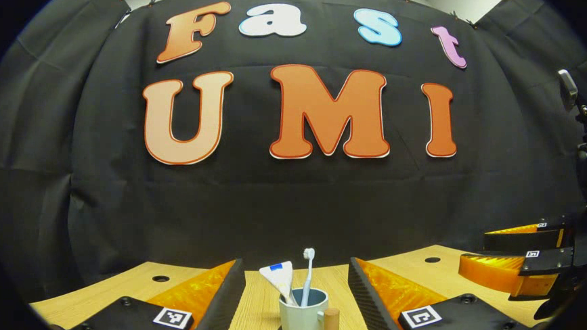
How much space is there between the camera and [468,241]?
0.577 meters

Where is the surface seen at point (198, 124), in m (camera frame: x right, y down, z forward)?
(-0.271, -0.131, 0.564)

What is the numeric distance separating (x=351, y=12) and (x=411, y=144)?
631 millimetres

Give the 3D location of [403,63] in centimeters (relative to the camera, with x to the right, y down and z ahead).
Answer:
(40.2, -43.2, 64.5)

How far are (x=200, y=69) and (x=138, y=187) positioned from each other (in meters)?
0.459

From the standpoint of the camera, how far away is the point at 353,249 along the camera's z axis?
1.994 ft

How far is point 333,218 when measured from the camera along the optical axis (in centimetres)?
60.5

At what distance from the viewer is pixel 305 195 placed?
0.597 m

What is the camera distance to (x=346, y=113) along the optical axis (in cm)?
61.1

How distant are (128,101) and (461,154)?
3.932ft

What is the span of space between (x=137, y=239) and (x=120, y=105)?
1.644 ft

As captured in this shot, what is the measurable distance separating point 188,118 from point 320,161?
40.8cm

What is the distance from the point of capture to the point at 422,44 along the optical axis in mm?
651

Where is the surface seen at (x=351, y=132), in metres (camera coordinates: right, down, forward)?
(0.169, -0.109, 0.608)

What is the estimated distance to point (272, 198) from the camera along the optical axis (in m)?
0.587

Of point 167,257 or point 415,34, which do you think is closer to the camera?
point 167,257

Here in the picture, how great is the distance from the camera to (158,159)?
1.770ft

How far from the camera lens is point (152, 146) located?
1.771 ft

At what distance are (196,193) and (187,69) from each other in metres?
0.449

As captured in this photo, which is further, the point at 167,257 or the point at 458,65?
the point at 458,65
